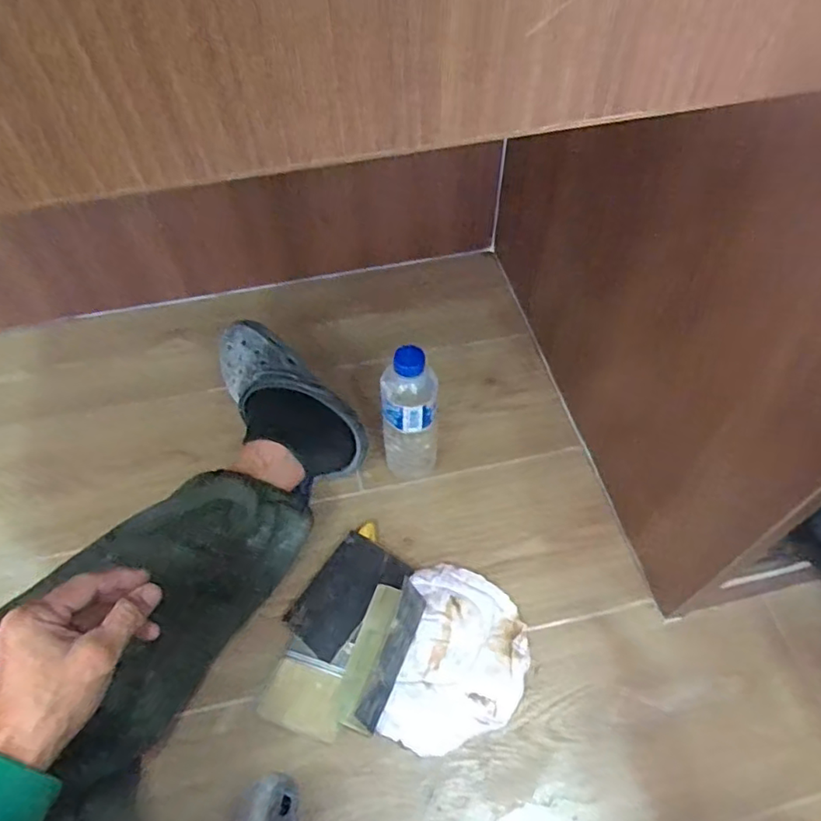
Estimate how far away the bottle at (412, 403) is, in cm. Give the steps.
Edges: (408, 344), (408, 479)
Physical size ≈ 15.4 cm
Size in pixels = 479 − 344 = 135 px
Focal length ≈ 600 px
Distance = focal length × physical size / size in pixels = 600 × 15.4 / 135 = 68.4 cm
